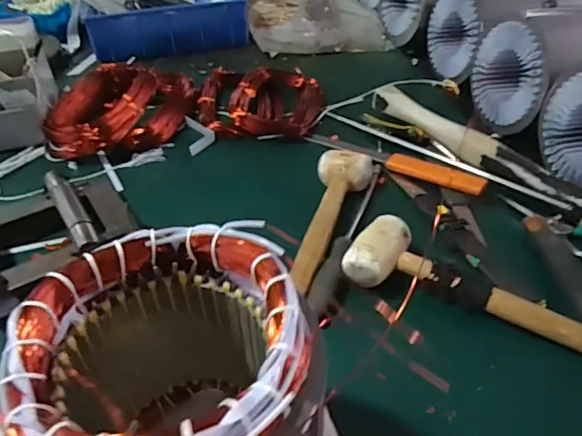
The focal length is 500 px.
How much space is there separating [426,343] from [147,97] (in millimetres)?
500

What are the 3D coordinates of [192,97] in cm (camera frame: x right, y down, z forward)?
(-14.7, -18.1, 74.6)

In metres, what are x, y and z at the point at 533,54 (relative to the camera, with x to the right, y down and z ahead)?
(0.299, -0.202, 0.615)

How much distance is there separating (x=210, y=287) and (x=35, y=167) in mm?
475

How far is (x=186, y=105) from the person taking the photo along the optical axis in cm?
73.2

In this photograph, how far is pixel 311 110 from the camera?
0.73 metres

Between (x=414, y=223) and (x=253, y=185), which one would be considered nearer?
(x=414, y=223)

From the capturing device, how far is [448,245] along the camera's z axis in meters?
0.51

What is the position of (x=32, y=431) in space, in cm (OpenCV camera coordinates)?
(-10.0, 8.3, 19.4)

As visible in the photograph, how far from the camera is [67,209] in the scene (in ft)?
1.68

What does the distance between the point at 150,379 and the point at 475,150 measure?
474mm

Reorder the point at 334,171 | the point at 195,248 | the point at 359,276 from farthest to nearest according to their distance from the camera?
the point at 334,171, the point at 359,276, the point at 195,248

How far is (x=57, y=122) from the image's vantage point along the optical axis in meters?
0.66

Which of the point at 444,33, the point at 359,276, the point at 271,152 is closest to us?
the point at 359,276

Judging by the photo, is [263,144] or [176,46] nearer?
[263,144]

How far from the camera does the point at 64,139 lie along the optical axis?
660 millimetres

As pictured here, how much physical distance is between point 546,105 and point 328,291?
0.38 metres

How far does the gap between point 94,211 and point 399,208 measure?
1.097 feet

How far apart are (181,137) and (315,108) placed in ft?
0.65

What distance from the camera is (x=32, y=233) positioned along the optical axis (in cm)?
53.9

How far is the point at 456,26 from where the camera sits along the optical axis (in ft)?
2.54

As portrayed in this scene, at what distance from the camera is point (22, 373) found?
0.711 feet

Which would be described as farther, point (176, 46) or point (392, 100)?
point (176, 46)
